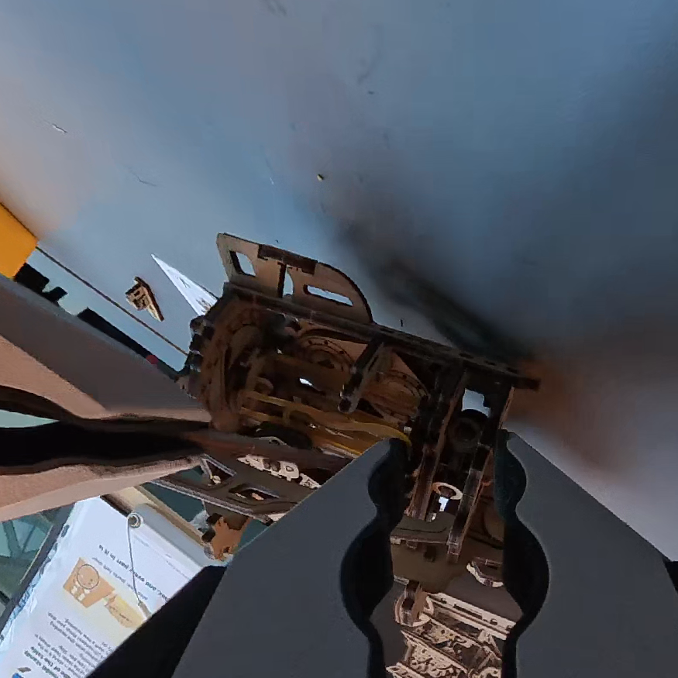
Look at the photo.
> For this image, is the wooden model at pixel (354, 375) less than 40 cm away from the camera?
yes
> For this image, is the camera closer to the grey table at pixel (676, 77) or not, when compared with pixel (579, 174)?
yes
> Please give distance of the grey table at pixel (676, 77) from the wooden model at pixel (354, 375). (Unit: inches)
3.6 in
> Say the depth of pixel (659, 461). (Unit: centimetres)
14.6 cm
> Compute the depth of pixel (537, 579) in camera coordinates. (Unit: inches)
3.4 in
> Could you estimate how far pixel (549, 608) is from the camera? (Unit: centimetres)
7.6 cm
